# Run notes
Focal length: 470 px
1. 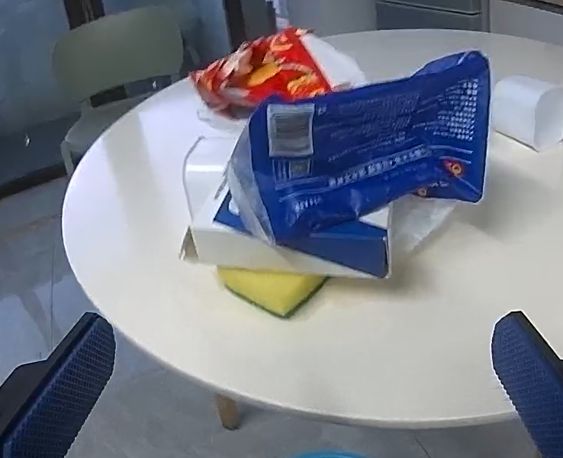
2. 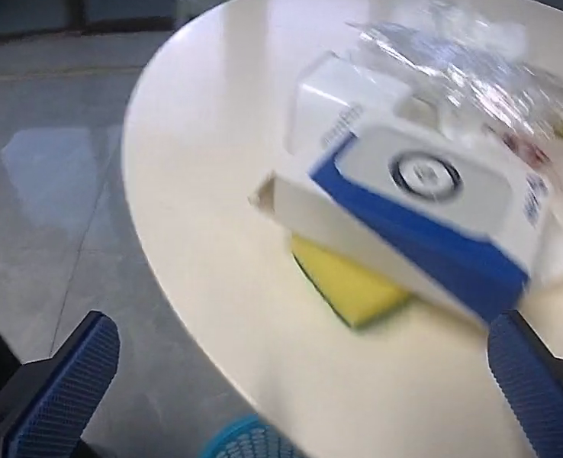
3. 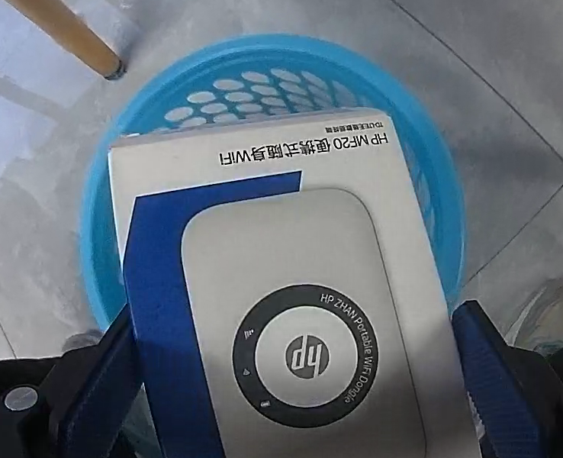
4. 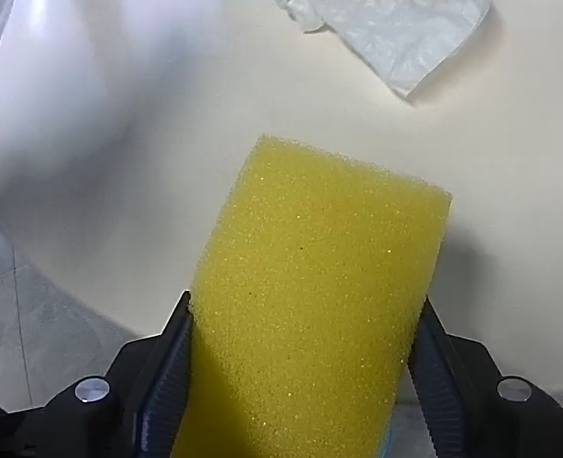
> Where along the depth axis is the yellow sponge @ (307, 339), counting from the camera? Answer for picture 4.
About 0.104 meters.
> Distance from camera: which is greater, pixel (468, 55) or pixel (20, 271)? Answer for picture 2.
Pixel (20, 271) is more distant.
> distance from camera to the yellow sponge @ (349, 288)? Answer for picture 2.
It's 0.215 meters away.
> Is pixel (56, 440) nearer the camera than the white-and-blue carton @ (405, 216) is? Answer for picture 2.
Yes.
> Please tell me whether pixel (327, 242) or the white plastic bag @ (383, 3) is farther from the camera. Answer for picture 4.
The white plastic bag @ (383, 3), it's more distant.
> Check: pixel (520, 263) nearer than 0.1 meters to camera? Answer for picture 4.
No.
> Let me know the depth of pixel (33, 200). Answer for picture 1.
Close to 2.063 meters.
